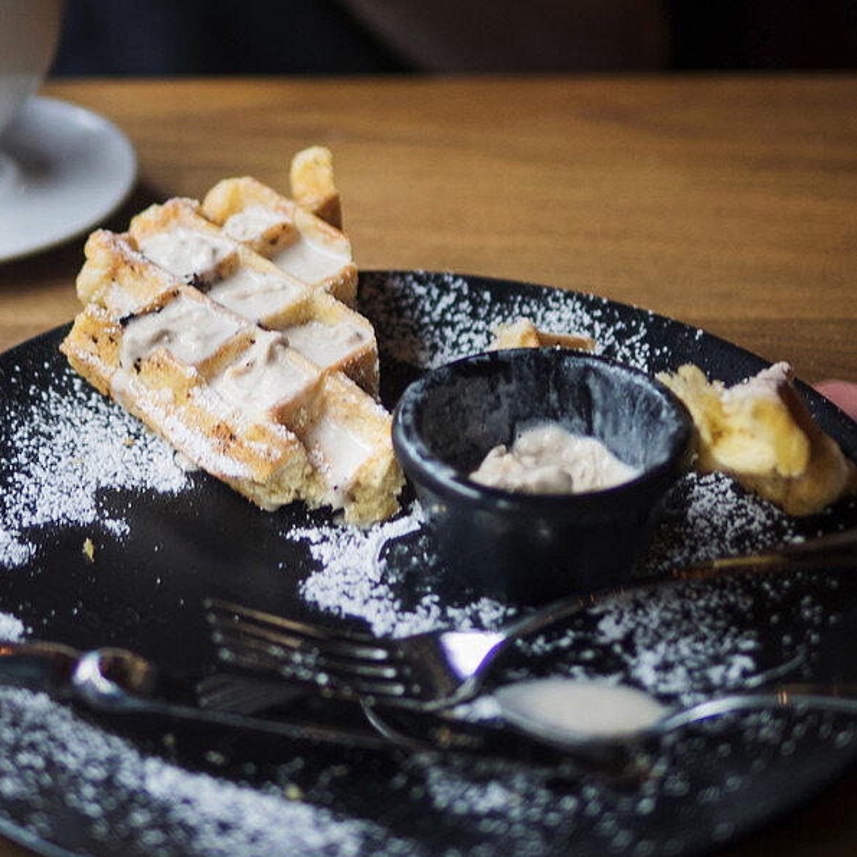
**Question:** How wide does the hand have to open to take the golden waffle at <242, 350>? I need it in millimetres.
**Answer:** 76 mm.

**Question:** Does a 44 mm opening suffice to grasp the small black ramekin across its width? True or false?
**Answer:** False.

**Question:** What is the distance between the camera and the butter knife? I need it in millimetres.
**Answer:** 493 mm.

